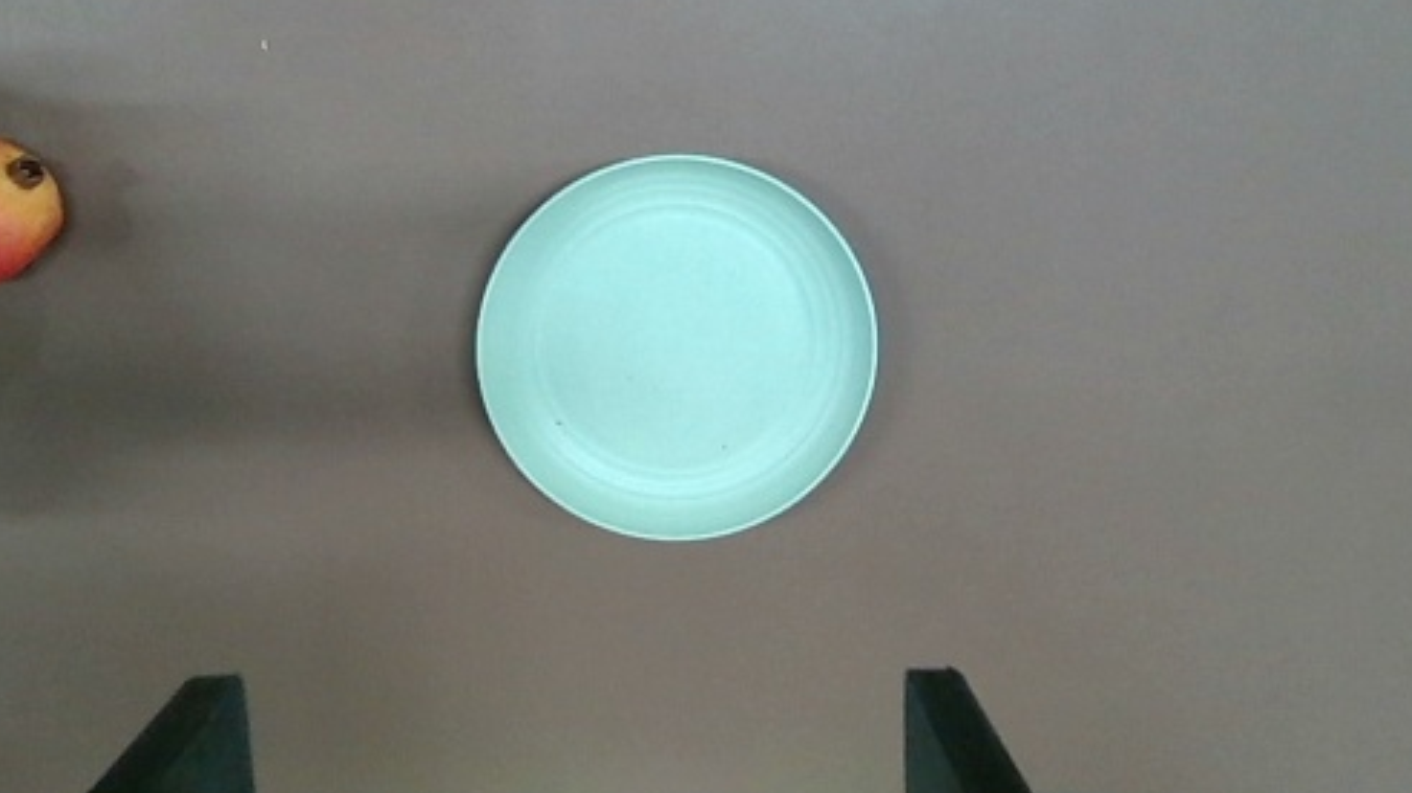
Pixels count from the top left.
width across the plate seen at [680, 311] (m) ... 0.223
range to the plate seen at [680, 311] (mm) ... 635
